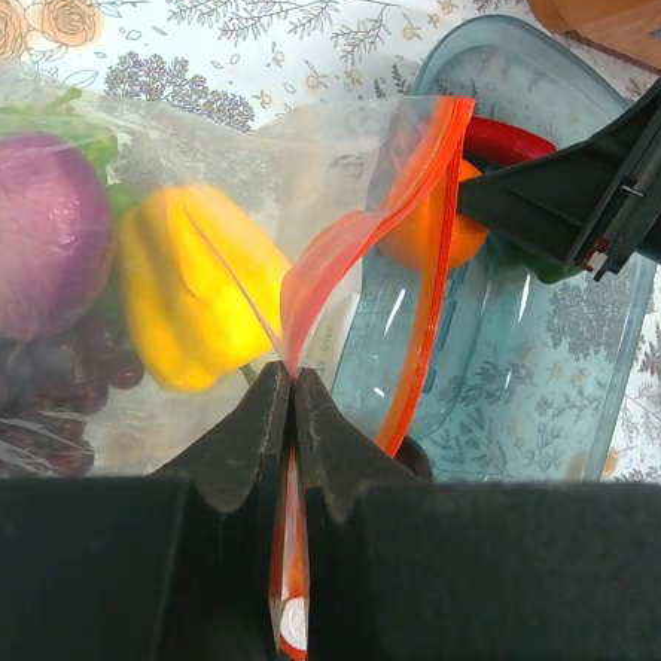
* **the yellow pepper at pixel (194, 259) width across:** 7 cm
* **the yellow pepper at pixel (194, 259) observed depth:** 24 cm
